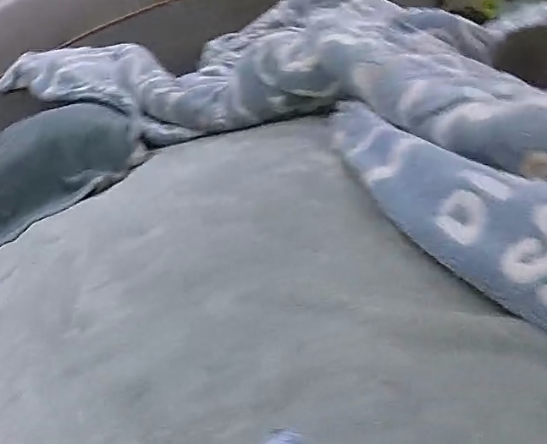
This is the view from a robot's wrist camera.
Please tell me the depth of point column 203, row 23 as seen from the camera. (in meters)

Somewhere near 1.669m.

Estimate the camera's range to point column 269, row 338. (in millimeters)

The depth is 334mm.

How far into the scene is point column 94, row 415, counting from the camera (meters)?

I'd say 0.314m.

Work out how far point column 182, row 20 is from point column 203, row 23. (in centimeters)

It comes to 7.1cm.

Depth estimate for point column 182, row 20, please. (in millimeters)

Point column 182, row 20 sits about 1643mm away.

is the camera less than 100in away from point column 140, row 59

Yes.

